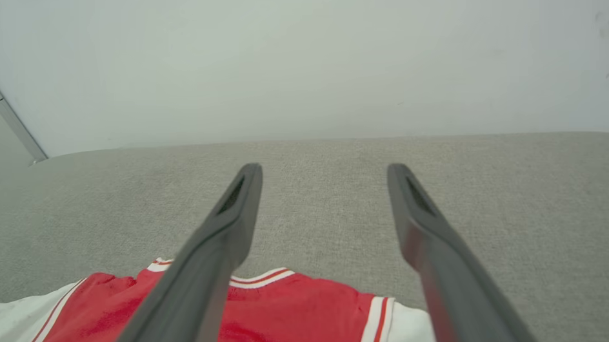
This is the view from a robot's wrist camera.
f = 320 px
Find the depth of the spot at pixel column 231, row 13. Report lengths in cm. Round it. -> About 58 centimetres from the camera.
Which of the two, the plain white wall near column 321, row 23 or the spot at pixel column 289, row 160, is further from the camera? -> The farther one is the plain white wall near column 321, row 23.
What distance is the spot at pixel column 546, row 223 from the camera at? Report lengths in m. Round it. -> The depth is 0.28 metres.
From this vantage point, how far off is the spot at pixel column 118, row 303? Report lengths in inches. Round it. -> 10 inches from the camera.
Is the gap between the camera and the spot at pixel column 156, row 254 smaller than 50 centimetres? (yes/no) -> yes
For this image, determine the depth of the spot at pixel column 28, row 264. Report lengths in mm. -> About 366 millimetres.
